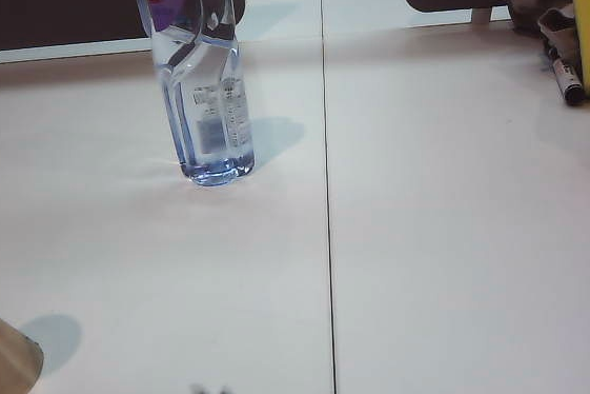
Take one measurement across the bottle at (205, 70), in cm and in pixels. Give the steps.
Actual size ≈ 5.8 cm
Opposite edges: (158, 76), (240, 66)
Apparent size = √((240 - 158)² + (76 - 66)²) = 83 px
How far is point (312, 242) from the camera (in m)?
0.31
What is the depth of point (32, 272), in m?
0.32
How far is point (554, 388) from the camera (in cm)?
21.3
